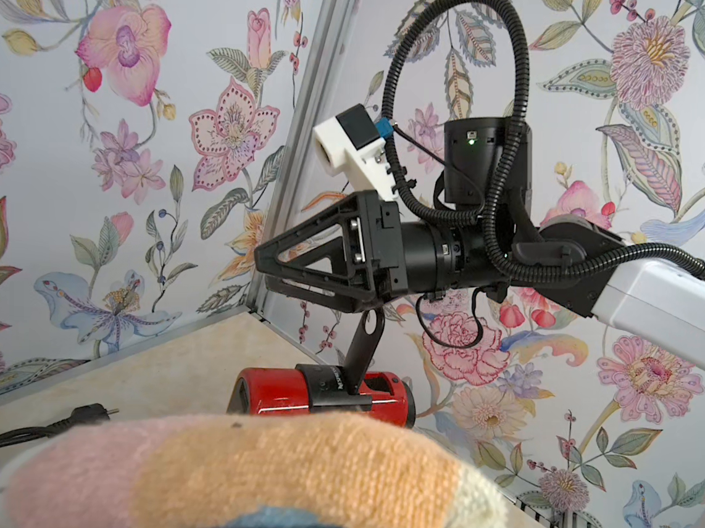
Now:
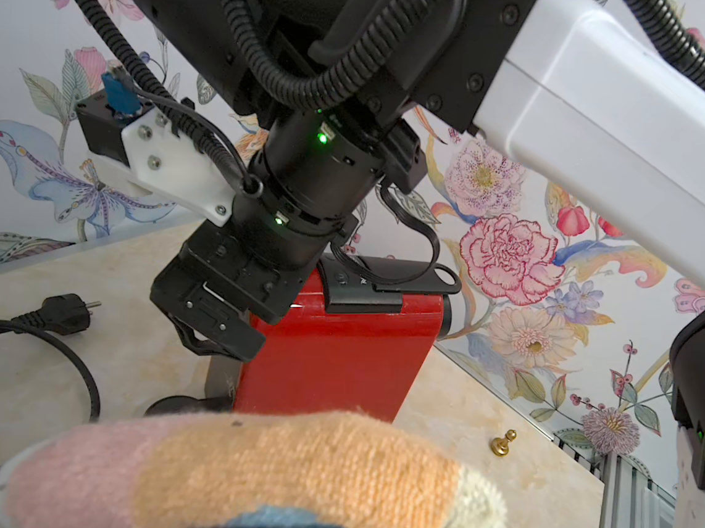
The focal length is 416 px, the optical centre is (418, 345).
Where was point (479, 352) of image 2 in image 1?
[445, 428]
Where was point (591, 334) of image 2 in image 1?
[537, 406]
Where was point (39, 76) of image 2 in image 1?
[83, 237]
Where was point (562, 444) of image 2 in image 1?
[523, 506]
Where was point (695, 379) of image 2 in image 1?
moved
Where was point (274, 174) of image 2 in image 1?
moved
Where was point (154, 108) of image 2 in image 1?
moved
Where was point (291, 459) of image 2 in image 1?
moved
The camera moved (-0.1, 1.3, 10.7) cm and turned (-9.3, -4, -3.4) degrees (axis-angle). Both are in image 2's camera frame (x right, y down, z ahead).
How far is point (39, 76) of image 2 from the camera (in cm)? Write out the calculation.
Match in image 1: (83, 237)
Lens distortion: small, but non-square pixels can throw off triangulation
Estimated depth ≈ 39.0 cm
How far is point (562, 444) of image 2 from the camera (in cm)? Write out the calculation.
Match in image 1: (523, 506)
Lens distortion: small, but non-square pixels can throw off triangulation
Estimated depth ≈ 68.2 cm
